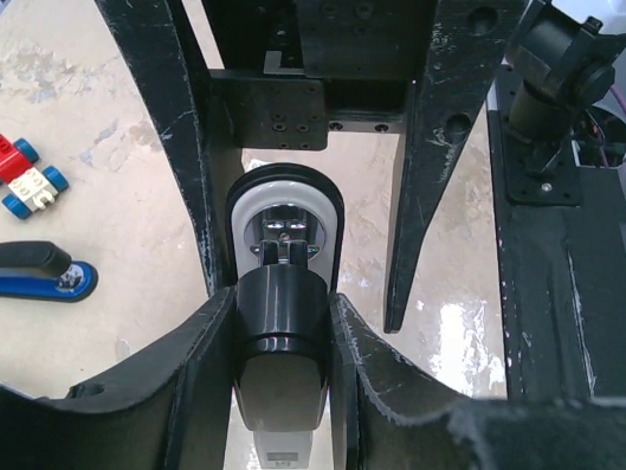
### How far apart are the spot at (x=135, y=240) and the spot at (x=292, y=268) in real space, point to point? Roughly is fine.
It's about 377 mm.

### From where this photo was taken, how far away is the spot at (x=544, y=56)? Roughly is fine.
388 mm or so.

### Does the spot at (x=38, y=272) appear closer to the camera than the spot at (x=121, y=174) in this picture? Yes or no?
Yes

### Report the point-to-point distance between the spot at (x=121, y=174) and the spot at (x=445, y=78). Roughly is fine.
That's roughly 454 mm.

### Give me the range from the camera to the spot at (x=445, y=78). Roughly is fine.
The depth is 129 mm.

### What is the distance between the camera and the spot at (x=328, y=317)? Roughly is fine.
129 mm from the camera.

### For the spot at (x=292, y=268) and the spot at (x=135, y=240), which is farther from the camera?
Probably the spot at (x=135, y=240).

